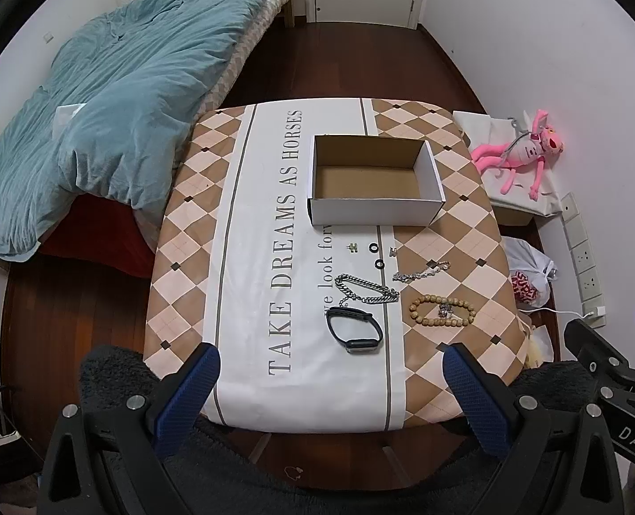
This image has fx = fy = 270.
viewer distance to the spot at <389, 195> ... 41 centimeters
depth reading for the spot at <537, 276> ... 61 centimeters
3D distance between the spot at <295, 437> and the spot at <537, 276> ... 85 centimeters
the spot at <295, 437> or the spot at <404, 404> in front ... the spot at <404, 404>
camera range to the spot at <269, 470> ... 61 centimeters
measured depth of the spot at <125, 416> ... 6 centimeters
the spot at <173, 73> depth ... 41 centimeters
